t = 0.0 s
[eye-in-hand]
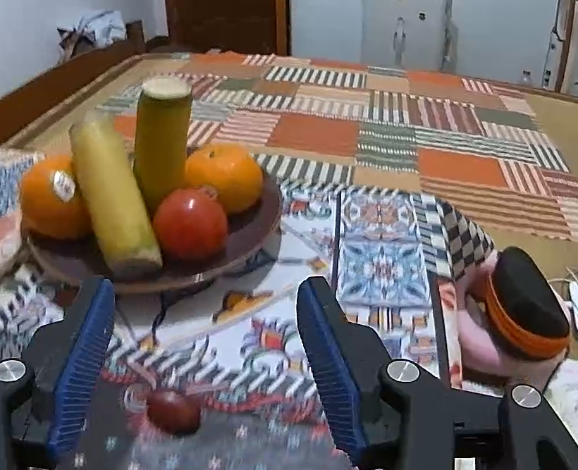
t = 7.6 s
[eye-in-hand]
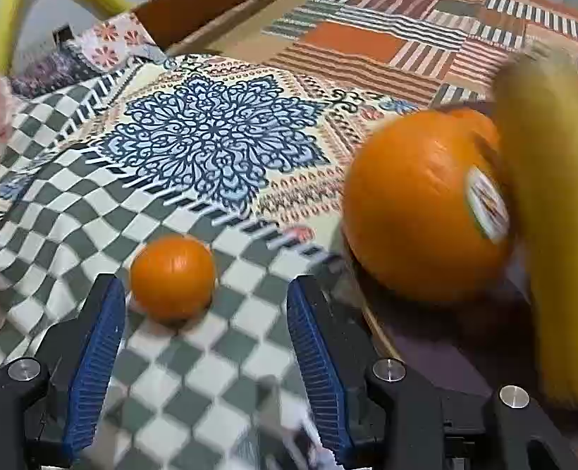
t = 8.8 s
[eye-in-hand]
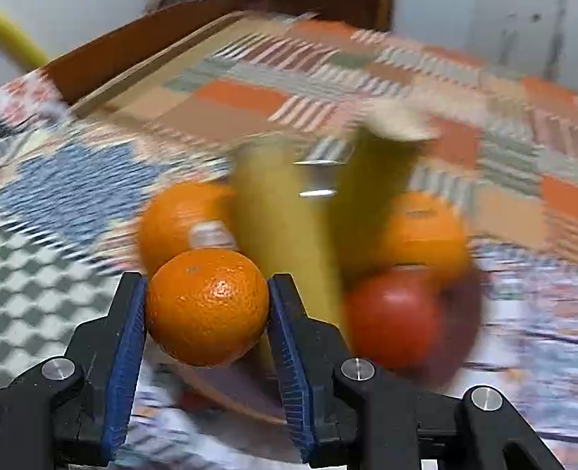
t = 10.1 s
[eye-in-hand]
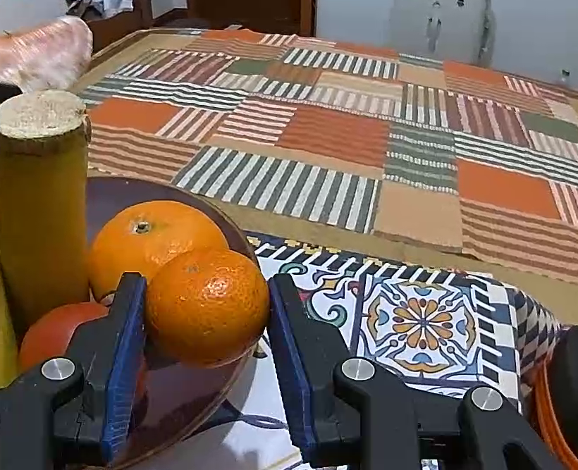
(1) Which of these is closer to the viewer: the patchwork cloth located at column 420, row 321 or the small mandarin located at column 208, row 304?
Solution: The small mandarin
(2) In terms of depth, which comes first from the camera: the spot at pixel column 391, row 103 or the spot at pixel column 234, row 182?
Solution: The spot at pixel column 234, row 182
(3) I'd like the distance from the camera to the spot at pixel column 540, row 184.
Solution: 66 cm
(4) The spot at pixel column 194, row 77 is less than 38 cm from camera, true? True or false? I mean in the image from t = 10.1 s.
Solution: False
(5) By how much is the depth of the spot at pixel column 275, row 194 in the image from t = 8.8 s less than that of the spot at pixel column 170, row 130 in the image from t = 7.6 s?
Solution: 7 cm
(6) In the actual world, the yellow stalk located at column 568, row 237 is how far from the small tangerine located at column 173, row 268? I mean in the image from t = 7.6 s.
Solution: 13 cm
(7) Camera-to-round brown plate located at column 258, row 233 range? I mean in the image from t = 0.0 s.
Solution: 30 cm
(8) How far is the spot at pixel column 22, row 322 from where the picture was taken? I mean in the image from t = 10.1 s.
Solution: 15 cm
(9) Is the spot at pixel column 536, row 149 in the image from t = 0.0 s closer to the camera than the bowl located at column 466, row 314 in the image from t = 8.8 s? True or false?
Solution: False
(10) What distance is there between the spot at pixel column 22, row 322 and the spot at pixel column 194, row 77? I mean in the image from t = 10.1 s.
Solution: 86 cm
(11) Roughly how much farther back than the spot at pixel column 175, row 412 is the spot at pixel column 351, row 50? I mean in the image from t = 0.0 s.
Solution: 185 cm
